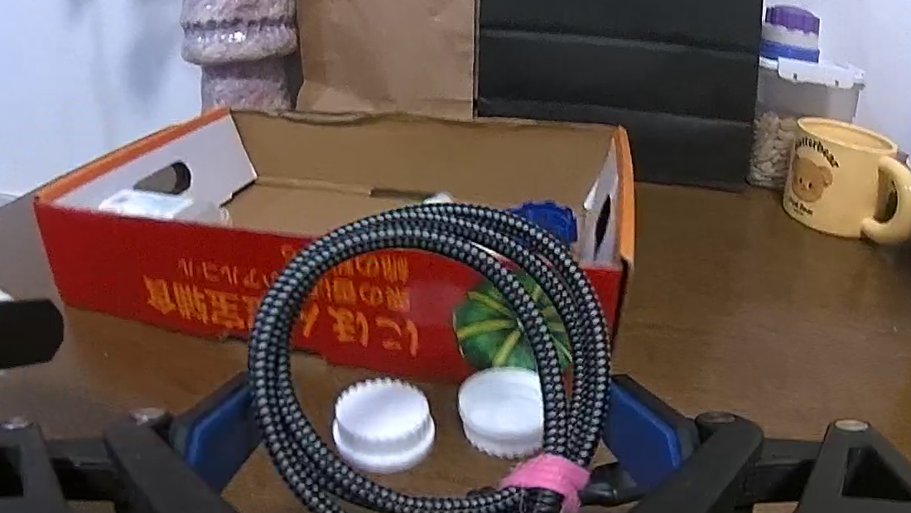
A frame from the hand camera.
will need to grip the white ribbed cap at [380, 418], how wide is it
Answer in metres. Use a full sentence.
A grasp on the white ribbed cap at [380, 418] requires a jaw opening of about 0.039 metres.
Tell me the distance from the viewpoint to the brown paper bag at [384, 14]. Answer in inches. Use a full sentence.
The camera sees the brown paper bag at [384, 14] at a depth of 23.3 inches.
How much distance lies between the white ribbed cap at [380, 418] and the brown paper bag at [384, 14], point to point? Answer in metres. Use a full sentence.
The actual distance between the white ribbed cap at [380, 418] and the brown paper bag at [384, 14] is close to 0.467 metres.
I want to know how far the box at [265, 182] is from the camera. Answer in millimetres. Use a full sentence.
Relative to the camera, the box at [265, 182] sits at a depth of 518 millimetres.
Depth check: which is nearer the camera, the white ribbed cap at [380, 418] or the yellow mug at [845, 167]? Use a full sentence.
Looking at the white ribbed cap at [380, 418] and the yellow mug at [845, 167], what sits nearer the lens is the white ribbed cap.
